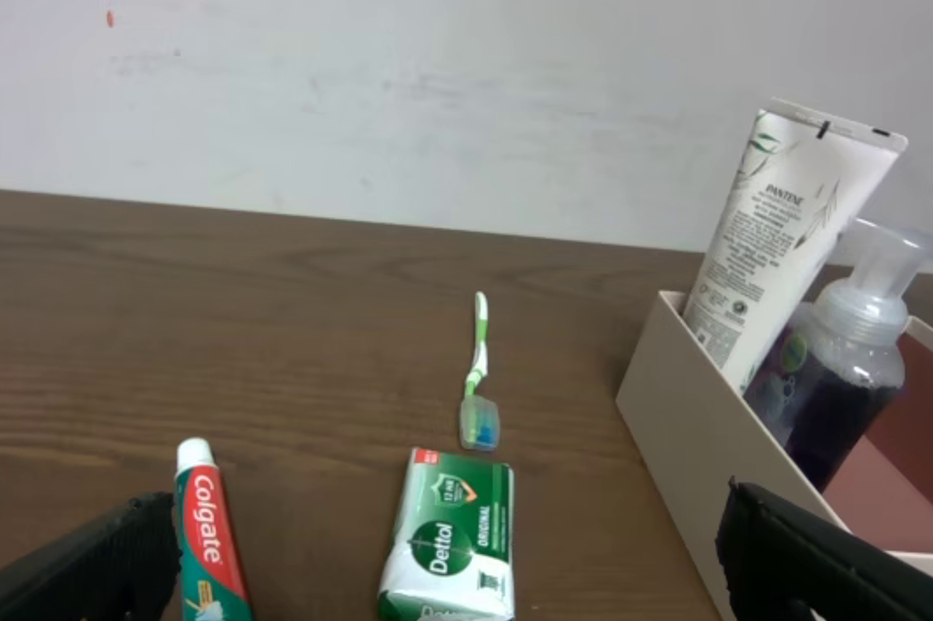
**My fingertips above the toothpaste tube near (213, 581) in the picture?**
yes

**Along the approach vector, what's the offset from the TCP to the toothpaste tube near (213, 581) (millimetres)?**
around 92 millimetres

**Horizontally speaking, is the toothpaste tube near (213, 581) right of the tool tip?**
no

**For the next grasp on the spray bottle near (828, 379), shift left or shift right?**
right

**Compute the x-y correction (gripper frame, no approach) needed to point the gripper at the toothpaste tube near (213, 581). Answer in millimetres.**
left by 93 millimetres, down by 131 millimetres

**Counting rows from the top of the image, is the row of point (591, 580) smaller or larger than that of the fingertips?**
larger

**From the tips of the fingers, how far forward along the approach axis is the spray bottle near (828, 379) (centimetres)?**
around 18.3 centimetres

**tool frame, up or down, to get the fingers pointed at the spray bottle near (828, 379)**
down

